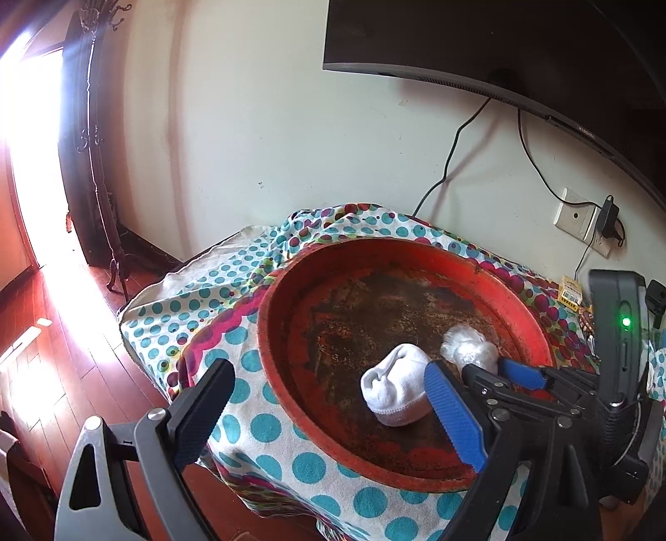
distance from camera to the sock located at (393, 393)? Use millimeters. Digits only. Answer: 166
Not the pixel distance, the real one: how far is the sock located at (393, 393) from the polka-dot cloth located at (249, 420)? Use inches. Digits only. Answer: 4.4
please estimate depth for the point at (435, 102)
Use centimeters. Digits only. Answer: 36.8
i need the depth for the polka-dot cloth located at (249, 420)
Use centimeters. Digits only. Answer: 17.5
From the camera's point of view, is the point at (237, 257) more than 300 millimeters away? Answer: Yes.
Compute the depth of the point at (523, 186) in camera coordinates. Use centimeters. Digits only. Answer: 36.1
